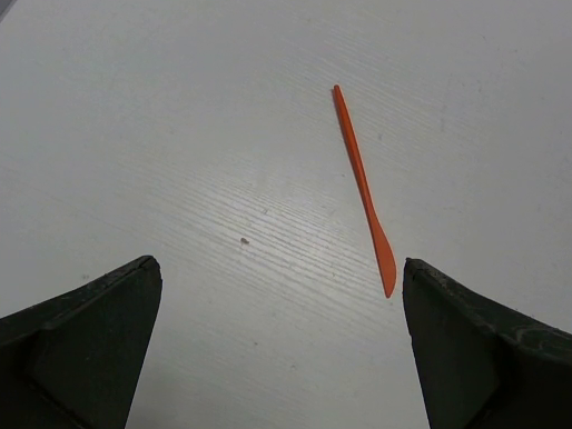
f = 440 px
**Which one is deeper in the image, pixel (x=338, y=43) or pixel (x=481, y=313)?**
Pixel (x=338, y=43)

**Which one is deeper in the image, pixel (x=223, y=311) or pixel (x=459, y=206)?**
Pixel (x=459, y=206)

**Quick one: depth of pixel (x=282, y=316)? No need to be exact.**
339 millimeters

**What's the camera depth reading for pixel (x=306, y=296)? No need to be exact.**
346 millimeters

